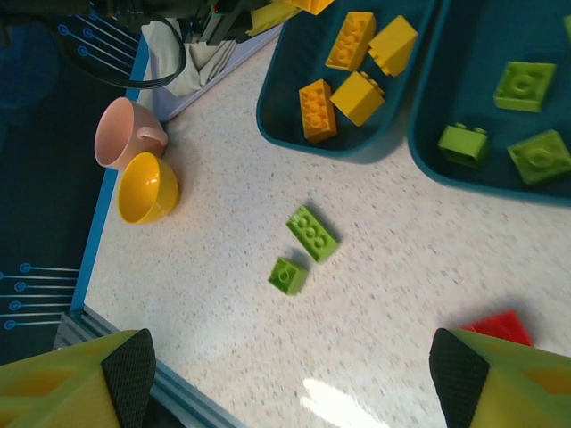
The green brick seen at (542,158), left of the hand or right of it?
Right.
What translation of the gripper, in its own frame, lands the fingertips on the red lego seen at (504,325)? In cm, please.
16.0 cm to the right, 11.5 cm down and 12.8 cm forward.
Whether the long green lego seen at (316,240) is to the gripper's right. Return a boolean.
True
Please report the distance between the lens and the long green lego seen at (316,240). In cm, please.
37.8 cm.
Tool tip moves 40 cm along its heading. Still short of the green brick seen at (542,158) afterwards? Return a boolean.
False
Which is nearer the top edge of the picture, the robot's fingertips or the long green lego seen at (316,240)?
The long green lego seen at (316,240).
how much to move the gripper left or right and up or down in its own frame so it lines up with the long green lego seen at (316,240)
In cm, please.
2.9 cm to the right and 11.7 cm down.
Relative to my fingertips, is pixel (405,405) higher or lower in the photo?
Lower.
